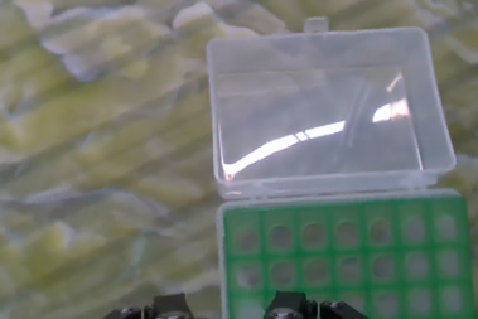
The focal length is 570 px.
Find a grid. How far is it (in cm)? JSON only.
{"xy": [375, 254], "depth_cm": 28.1}
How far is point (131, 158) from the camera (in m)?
0.410
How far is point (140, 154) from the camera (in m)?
0.410
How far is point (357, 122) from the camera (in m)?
0.416
